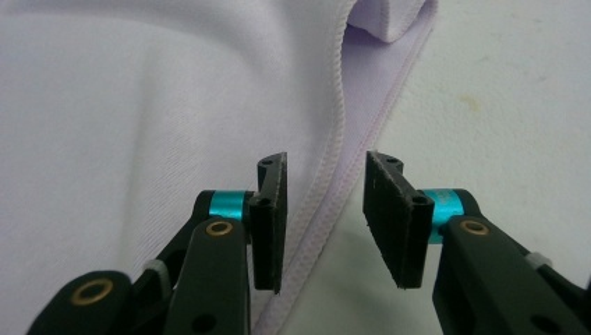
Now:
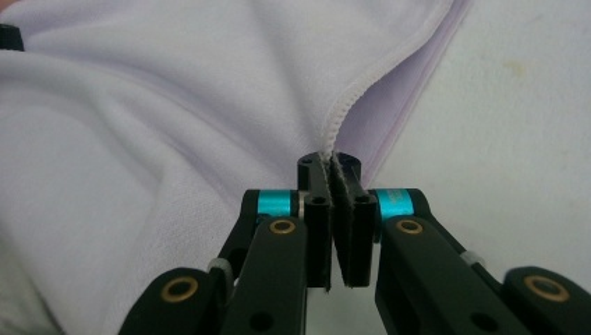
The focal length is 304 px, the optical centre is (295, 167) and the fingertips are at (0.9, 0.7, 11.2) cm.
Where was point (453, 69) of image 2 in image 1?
[414, 99]
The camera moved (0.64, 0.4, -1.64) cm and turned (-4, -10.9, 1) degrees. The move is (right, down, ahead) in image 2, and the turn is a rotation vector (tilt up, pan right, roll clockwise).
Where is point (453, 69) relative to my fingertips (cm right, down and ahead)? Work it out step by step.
In image 1: (414, 99)
Lens distortion: small
Without the rotation = (414, 99) rotated by (4, 10.9, -1) degrees = (489, 65)
Shift in x = 489 - 453 = 36 px
Pixels from centre = 489 - 295 = 194 px
Depth = (focal length * move right - pixels from centre * move ahead) / shift = (304 * 0.64 - 194 * (-1.64)) / 36 = (194.56 - (-318.16)) / 36 = 512.72 / 36 = 14.2 cm
Right of the camera = (x - centre x) * depth / focal length = (453 - 295) * 14.2 / 304 = 7.4 cm
Down from the camera = (y - centre y) * depth / focal length = (69 - 167) * 14.2 / 304 = -4.6 cm
Offset = (right, down, depth) - fingertips = (7.4, -4.6, 14.2) - (0.9, 0.7, 11.2) = (6.5, -5.3, 3.0) cm
Between the fingers? no
